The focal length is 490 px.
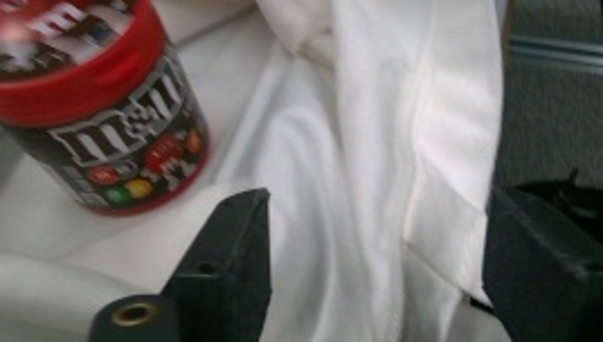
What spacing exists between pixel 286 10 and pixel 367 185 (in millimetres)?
90

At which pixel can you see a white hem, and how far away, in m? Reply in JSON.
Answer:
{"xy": [437, 120], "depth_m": 0.184}

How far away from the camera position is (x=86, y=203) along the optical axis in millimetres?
196

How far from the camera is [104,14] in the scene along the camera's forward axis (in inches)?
6.08

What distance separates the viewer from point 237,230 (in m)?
0.087

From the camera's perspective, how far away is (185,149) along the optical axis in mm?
193

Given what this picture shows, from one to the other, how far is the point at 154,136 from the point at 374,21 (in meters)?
0.098

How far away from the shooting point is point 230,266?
0.075m

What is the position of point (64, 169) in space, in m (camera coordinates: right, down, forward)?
(-0.083, 0.000, 0.175)

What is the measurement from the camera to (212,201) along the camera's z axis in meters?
0.180

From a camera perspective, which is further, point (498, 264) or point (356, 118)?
point (356, 118)

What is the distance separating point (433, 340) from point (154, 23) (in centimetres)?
13.8

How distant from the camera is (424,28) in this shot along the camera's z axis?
0.659ft

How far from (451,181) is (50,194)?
0.539 feet

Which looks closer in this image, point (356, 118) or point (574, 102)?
point (356, 118)

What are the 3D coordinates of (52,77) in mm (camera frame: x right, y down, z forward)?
(-70, -26, 143)

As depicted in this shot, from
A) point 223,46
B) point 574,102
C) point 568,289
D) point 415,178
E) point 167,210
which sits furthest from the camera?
point 574,102

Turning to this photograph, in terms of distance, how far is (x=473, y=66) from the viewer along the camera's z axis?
188 millimetres
